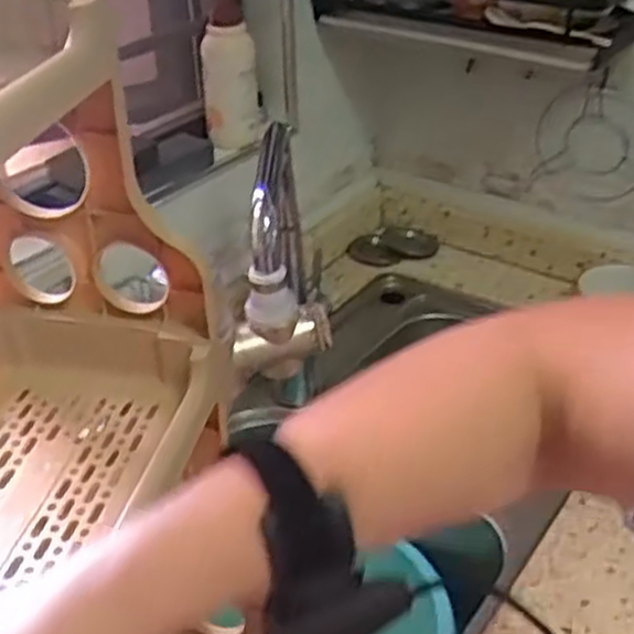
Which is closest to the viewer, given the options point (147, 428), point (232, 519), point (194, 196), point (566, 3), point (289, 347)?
point (232, 519)

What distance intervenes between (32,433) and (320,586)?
0.23 meters

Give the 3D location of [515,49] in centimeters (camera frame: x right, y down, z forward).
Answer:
(21.3, -28.8, 91.8)

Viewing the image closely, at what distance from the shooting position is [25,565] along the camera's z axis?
0.43m

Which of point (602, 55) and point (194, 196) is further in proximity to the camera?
point (194, 196)

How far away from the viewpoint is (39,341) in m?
0.54

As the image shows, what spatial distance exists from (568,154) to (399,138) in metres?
0.24

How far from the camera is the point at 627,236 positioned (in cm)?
110.8

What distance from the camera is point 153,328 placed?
524 mm

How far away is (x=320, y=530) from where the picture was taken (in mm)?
363

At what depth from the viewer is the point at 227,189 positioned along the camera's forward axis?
40.08 inches

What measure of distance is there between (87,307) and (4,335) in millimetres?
54

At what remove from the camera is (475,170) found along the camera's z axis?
3.954ft

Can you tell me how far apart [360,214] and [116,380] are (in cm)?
79.4

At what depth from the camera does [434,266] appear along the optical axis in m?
1.24

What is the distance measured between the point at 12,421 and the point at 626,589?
0.54 meters

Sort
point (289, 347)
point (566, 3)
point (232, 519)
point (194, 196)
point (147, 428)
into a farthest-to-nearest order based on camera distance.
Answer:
1. point (194, 196)
2. point (566, 3)
3. point (289, 347)
4. point (147, 428)
5. point (232, 519)

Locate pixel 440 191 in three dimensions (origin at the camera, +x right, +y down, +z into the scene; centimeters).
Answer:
(18.0, -18.4, 125.7)

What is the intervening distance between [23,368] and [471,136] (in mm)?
762

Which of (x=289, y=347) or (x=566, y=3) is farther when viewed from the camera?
(x=566, y=3)

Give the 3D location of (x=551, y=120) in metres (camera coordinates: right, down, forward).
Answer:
(0.292, -0.244, 1.068)

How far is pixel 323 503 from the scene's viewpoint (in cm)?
36.1

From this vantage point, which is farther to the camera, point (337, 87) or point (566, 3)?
point (337, 87)
